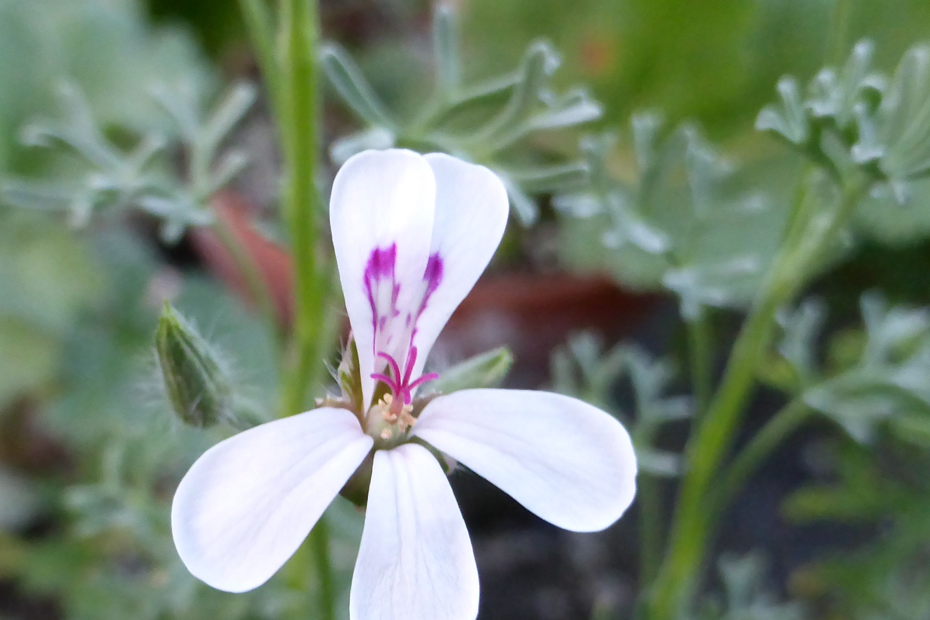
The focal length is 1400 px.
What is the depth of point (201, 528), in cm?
6.8
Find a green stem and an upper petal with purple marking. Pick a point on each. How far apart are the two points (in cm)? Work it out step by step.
Green stem: at (740, 388), depth ≈ 9.8 cm
Upper petal with purple marking: at (409, 254), depth ≈ 7.5 cm
Offset across the image ≈ 2.2 cm
Depth offset = 9.8 − 7.5 = 2.3 cm
Straight-line distance = √(offset across the image² + depth offset²) = √(2.2² + 2.3²) = 3.2 cm
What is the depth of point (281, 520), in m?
0.070
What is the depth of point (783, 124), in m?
0.085
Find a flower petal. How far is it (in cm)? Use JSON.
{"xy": [382, 249], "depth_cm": 7.5}
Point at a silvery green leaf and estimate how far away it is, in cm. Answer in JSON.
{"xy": [891, 119], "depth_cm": 8.7}
